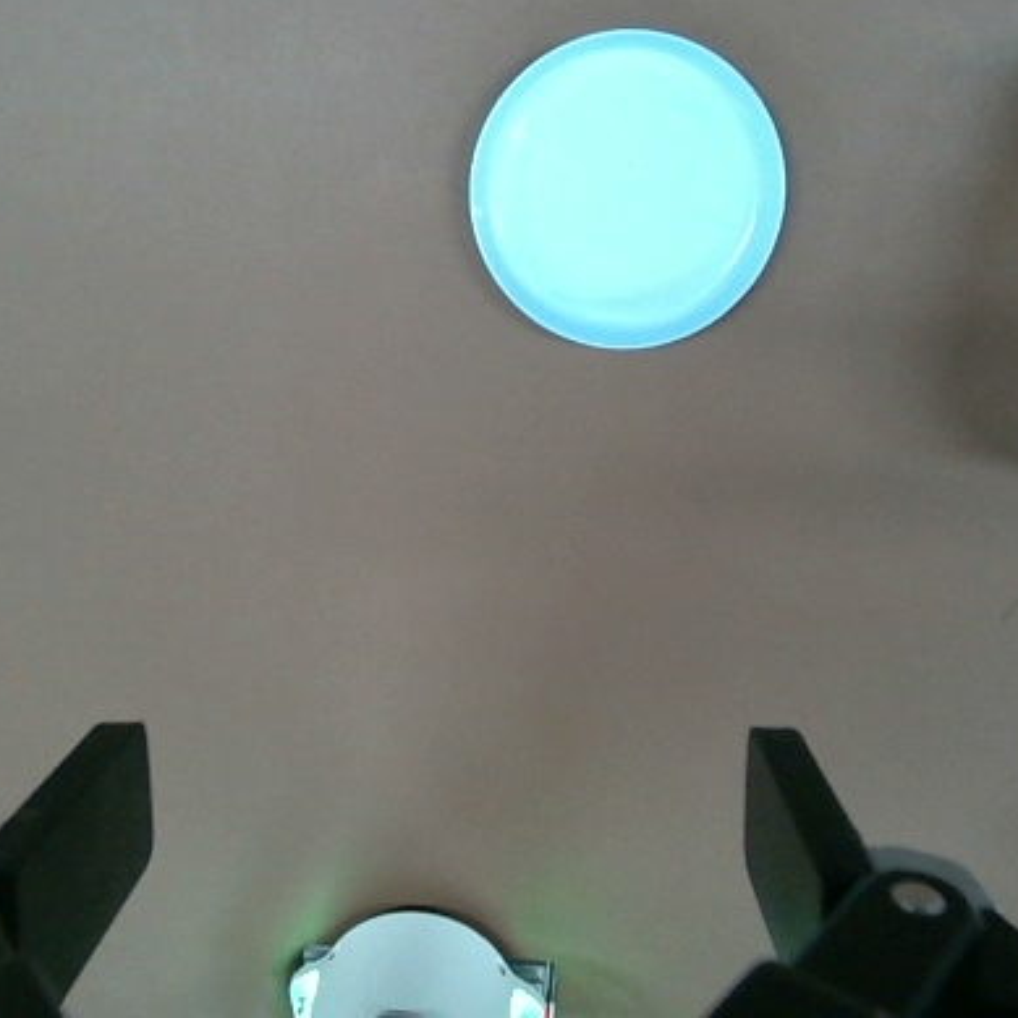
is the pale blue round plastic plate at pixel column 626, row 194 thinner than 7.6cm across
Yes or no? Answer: no
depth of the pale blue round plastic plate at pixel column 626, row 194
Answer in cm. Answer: 60.8cm
